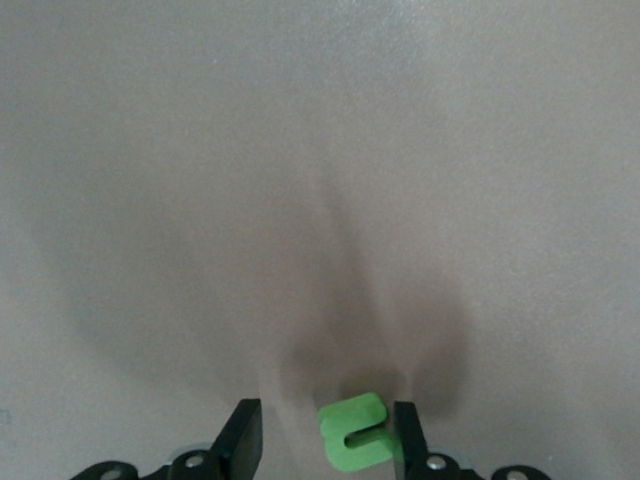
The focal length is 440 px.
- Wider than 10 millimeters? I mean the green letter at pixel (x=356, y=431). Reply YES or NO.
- YES
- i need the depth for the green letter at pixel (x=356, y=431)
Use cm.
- 15.6 centimeters
